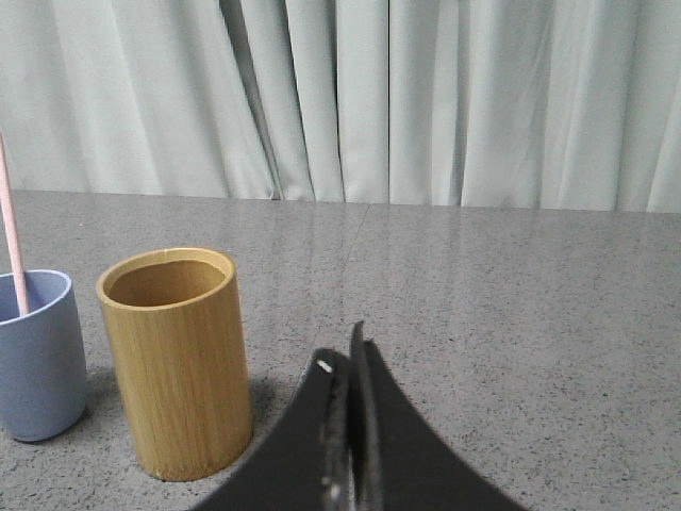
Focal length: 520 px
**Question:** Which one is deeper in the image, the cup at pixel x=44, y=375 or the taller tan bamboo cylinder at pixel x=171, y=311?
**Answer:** cup

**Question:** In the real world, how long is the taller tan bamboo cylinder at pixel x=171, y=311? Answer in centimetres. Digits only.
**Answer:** 14.9

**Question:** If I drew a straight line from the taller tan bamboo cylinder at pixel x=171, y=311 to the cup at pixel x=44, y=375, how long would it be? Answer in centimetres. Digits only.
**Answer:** 13.5

